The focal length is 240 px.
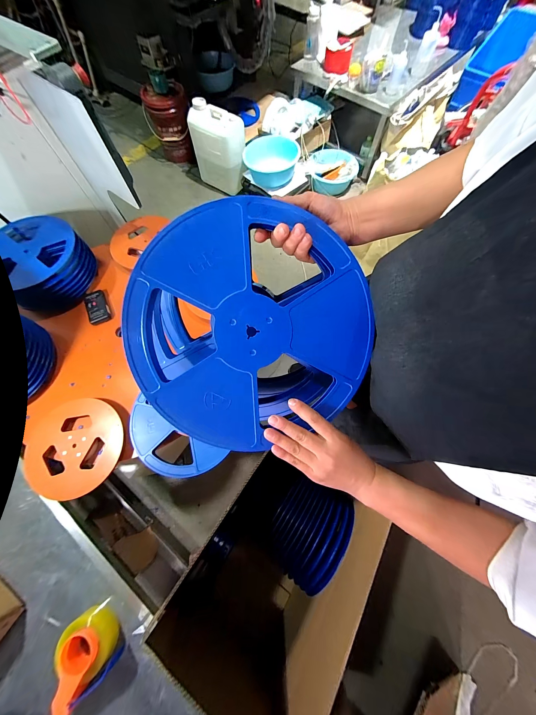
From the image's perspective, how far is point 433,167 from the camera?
309 mm

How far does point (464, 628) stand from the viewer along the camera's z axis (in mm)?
1004

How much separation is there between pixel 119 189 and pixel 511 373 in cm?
115.4

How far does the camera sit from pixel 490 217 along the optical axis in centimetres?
18.5

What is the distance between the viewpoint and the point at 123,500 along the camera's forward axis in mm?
1010

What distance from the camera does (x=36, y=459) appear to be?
0.678m

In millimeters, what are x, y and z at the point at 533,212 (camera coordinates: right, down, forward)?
(174, -95, 159)

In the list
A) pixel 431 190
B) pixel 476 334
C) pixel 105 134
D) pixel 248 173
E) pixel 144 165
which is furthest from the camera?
pixel 144 165

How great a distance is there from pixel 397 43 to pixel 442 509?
2581 mm

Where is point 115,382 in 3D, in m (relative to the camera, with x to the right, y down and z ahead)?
(-0.499, 0.083, 0.790)

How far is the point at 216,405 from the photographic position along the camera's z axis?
13.10 inches

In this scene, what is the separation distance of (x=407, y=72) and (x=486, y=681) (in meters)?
2.825

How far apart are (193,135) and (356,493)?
6.222 ft

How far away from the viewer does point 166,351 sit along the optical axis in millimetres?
390

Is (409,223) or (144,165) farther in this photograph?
(144,165)

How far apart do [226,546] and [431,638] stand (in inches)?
39.04

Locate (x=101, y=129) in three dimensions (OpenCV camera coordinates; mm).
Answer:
(-497, -681, 721)

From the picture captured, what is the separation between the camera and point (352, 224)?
1.081 ft

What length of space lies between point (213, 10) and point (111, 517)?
2516mm

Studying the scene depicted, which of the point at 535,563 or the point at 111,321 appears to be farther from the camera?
the point at 111,321

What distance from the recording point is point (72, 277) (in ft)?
2.713

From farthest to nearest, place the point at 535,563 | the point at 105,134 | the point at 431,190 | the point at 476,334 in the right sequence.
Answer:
the point at 105,134, the point at 431,190, the point at 535,563, the point at 476,334

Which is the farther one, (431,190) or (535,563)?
(431,190)
